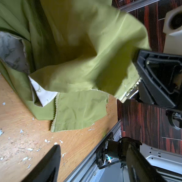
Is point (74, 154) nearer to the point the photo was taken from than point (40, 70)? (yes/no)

No

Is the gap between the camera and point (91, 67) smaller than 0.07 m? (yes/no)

No

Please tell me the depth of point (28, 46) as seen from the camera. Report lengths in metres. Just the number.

0.157

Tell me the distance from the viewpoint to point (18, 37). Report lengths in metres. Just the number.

0.149

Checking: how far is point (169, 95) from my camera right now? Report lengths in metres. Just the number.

0.124

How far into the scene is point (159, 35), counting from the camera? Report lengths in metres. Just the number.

0.628

